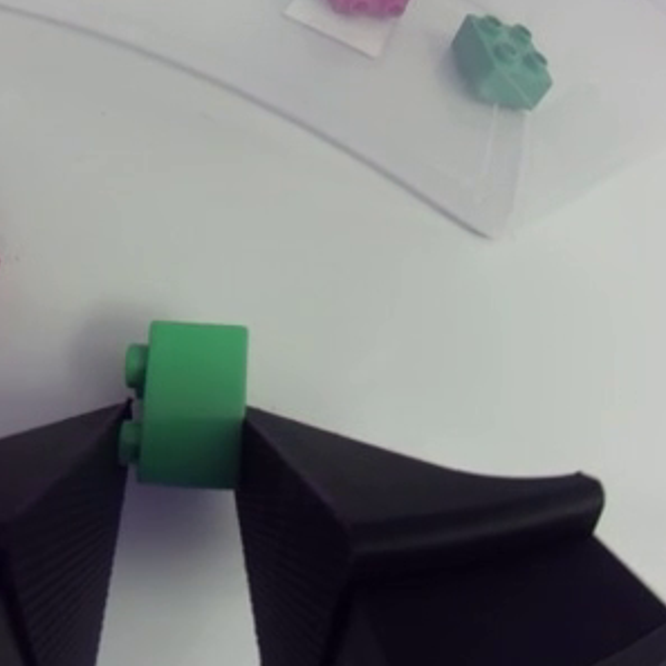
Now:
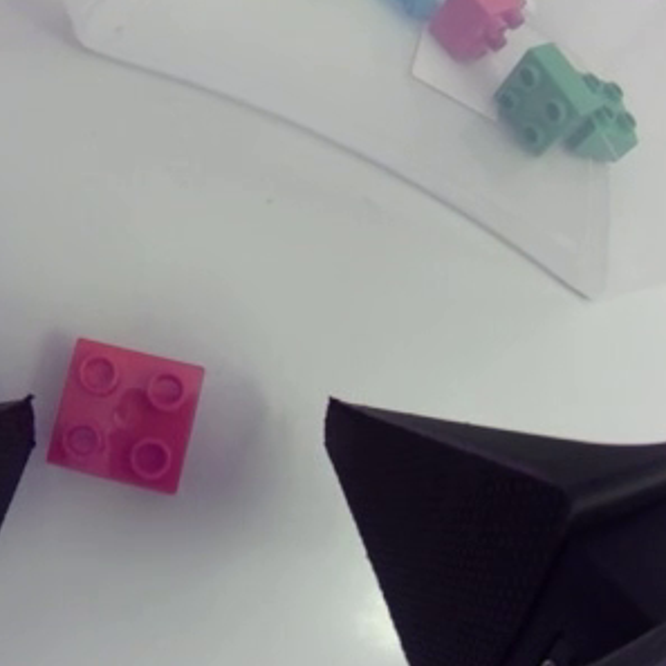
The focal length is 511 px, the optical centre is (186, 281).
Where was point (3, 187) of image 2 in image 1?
out of view
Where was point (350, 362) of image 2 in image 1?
[158, 261]
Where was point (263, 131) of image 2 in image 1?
[115, 58]
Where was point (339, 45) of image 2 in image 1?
out of view
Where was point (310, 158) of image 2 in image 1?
[156, 79]
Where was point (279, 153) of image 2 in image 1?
[125, 75]
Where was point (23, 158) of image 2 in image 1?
out of view
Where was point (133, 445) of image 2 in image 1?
out of view
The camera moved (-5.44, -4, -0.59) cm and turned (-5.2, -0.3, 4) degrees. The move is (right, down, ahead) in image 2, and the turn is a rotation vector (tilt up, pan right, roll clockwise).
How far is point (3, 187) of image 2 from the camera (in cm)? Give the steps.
In image 1: out of view, so can't triangulate
Depth by eye ≈ 15.2 cm
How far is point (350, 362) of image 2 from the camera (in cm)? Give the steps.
In image 1: (158, 261)
Lens distortion: too large to triangulate
Depth by eye ≈ 14.0 cm
